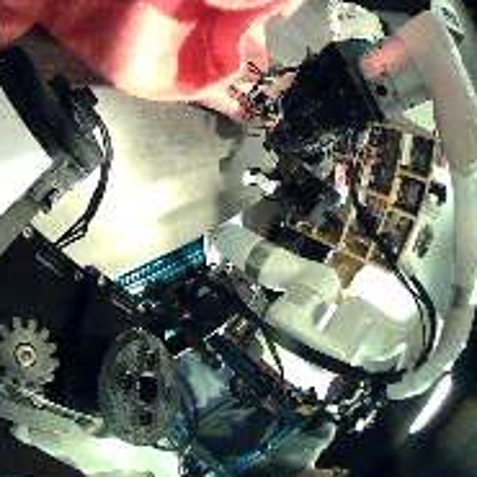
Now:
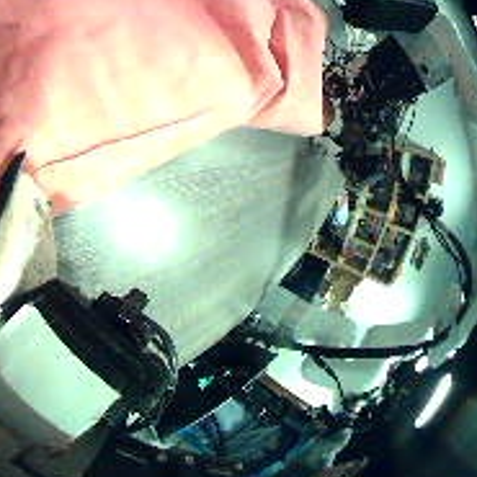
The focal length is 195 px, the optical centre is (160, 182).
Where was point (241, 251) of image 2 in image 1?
[155, 135]
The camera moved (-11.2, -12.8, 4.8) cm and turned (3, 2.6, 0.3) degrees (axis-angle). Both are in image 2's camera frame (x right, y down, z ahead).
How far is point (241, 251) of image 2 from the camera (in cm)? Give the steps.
Same point in image 1: (155, 135)
Lens distortion: too large to triangulate
Depth ≈ 20.7 cm
